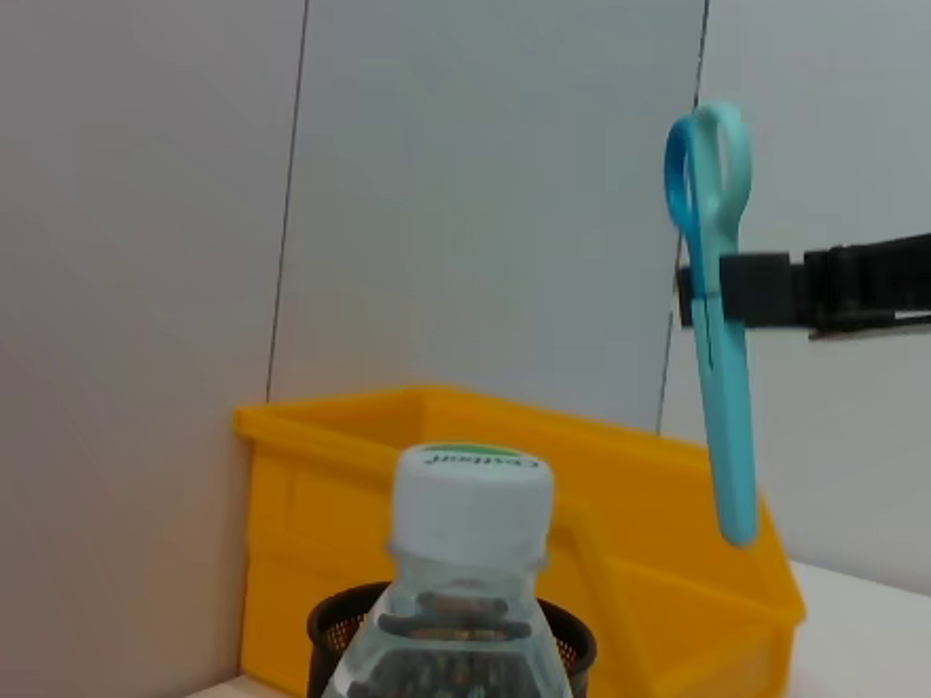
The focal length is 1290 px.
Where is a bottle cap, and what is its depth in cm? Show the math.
Position in the image: (468, 500)
Endpoints: (394, 496), (550, 513)
Apparent size = √((550 − 394)² + (513 − 496)²) = 157 px
True size ≈ 3.0 cm
Depth = focal length × true size / apparent size = 1290 × 3.0 / 157 = 24.6 cm
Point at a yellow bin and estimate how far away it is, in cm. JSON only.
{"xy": [695, 616], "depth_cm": 57.2}
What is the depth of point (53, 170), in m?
0.467
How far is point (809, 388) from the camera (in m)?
0.869
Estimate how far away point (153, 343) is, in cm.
51.4
